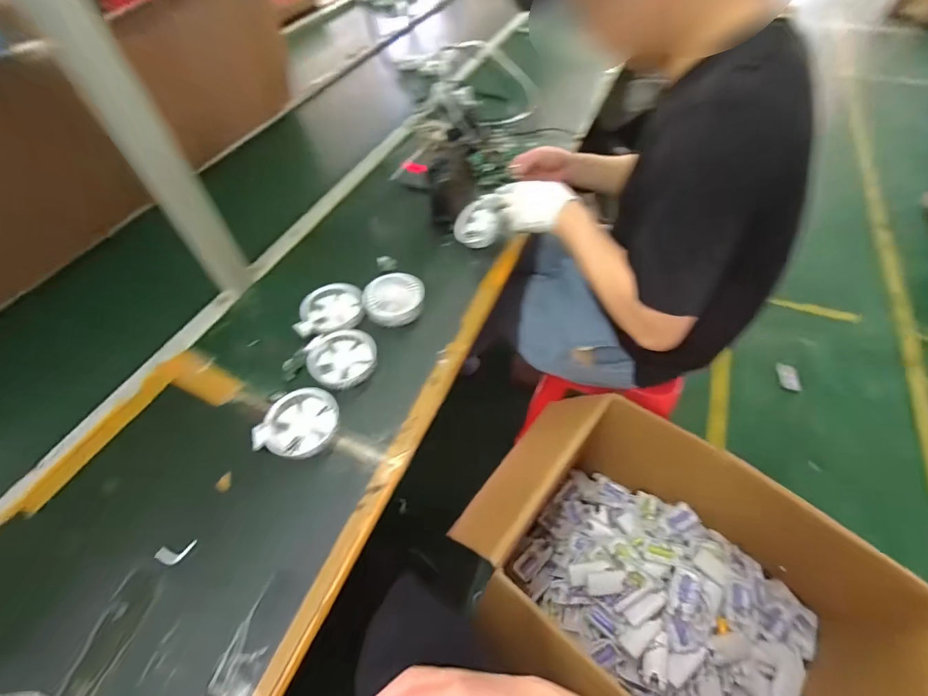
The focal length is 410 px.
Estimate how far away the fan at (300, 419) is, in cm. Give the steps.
Opposite edges: (252, 429), (337, 429)
Physical size ≈ 11.5 cm
Apparent size = 337 - 252 = 85 px
Distance = focal length * physical size / apparent size = 410 * 11.5 / 85 = 55.5 cm
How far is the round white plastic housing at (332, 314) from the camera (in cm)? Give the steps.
Opposite edges: (292, 327), (364, 311)
Physical size ≈ 12.0 cm
Apparent size = sqrt((364 - 292)^2 + (327 - 311)^2) = 74 px
Distance = focal length * physical size / apparent size = 410 * 12.0 / 74 = 66.5 cm
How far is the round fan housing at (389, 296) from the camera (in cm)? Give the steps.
Opposite edges: (361, 299), (424, 299)
Physical size ≈ 10.4 cm
Apparent size = 424 - 361 = 63 px
Distance = focal length * physical size / apparent size = 410 * 10.4 / 63 = 67.7 cm
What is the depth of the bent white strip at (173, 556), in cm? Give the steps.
Opposite edges: (154, 555), (195, 547)
Physical size ≈ 4.8 cm
Apparent size = sqrt((195 - 154)^2 + (555 - 547)^2) = 42 px
Distance = focal length * physical size / apparent size = 410 * 4.8 / 42 = 46.9 cm
